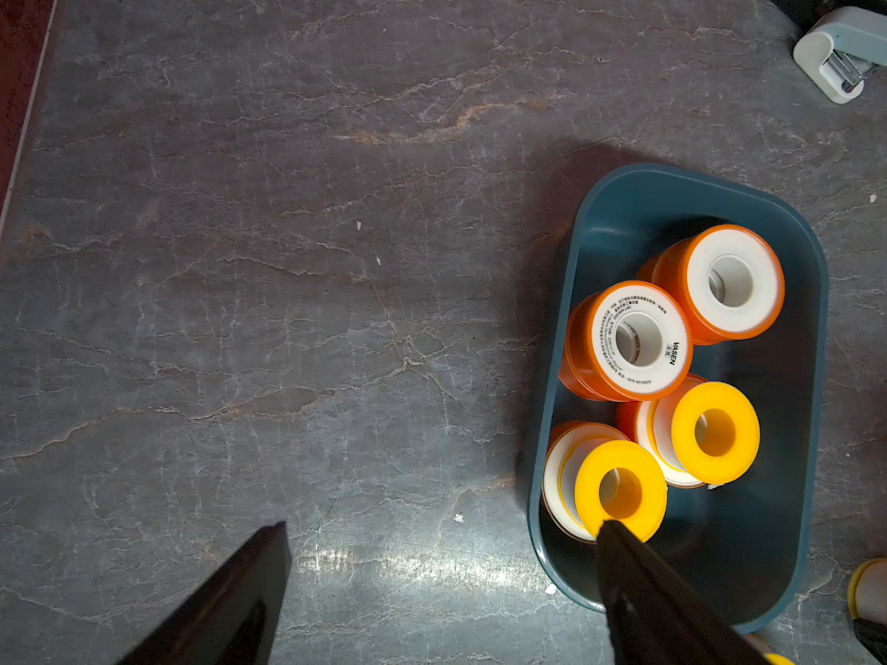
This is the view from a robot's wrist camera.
Q1. With 20 cm more along my pointing direction, would I still be short of the yellow sealing tape roll at column 627, row 500? (yes/no)
A1. No

Q2. distance gripper fingertips→the dark teal storage box at column 730, row 538?
A2. 26.0 cm

Q3. Side offset from my fingertips to the yellow sealing tape roll at column 627, row 500?
A3. Right by 11.5 cm

